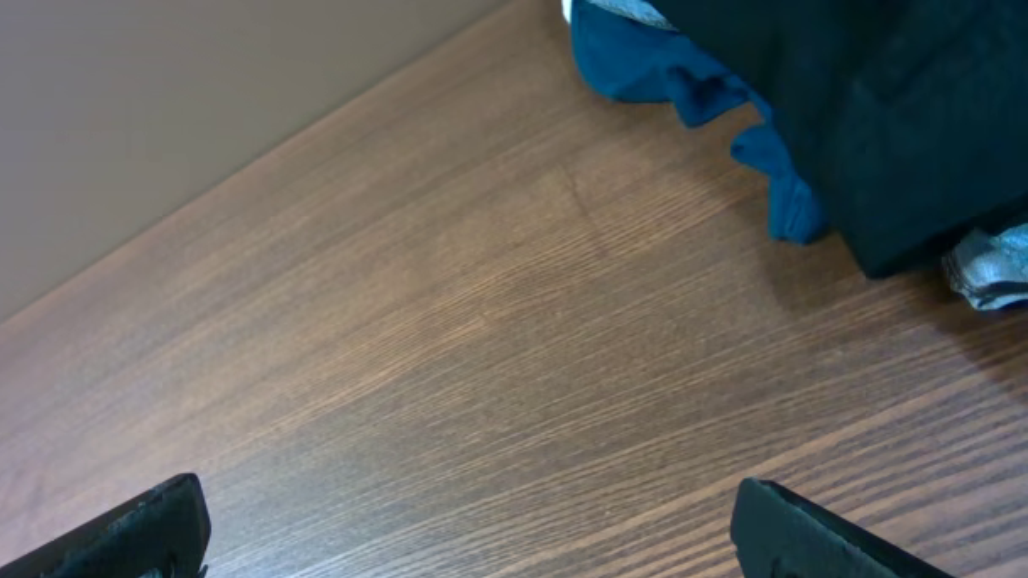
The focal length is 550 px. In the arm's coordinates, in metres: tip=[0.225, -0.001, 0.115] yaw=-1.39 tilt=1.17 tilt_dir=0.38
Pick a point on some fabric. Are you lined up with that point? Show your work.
Fabric: pixel (984, 262)
Where the gripper would land if it went straight down: below the image
Gap right in the image ≈ 0.136 m
Gap up in the image ≈ 0.091 m
Image right, in the arm's axes = (cos(yaw), sin(yaw)) = (cos(-1.39), sin(-1.39)) = (0.180, -0.984)
Image up, in the arm's axes = (-sin(yaw), cos(yaw)) = (0.984, 0.180)
Move = gap right × image right + gap up × image up = 0.136 × (0.180, -0.984) + 0.091 × (0.984, 0.180) = (0.114, -0.117) m
New position = tip + move = (0.225, -0.001) + (0.114, -0.117) = (0.339, -0.118) m
Distance to move = √(0.114² + (-0.117)²) = 0.163 m
Lined up (within 0.02 m)? 0.163 ≥ 0.02, so no
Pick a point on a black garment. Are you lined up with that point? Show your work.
Black garment: pixel (890, 76)
Where the gripper would land if it went straight down: below the image
Gap right in the image ≈ 0.129 m
Gap up in the image ≈ 0.149 m
Image right, in the arm's axes = (cos(yaw), sin(yaw)) = (cos(-1.39), sin(-1.39)) = (0.180, -0.984)
Image up, in the arm's axes = (-sin(yaw), cos(yaw)) = (0.984, 0.180)
Move = gap right × image right + gap up × image up = 0.129 × (0.180, -0.984) + 0.149 × (0.984, 0.180) = (0.170, -0.100) m
New position = tip + move = (0.225, -0.001) + (0.170, -0.100) = (0.395, -0.101) m
Distance to move = √(0.170² + (-0.100)²) = 0.197 m
Lined up (within 0.02 m)? 0.197 ≥ 0.02, so no
